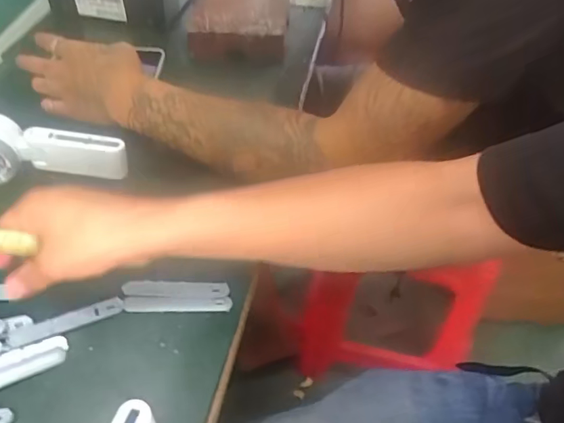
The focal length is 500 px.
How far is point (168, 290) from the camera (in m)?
0.45
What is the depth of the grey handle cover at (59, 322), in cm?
42.7
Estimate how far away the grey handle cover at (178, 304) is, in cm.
44.0
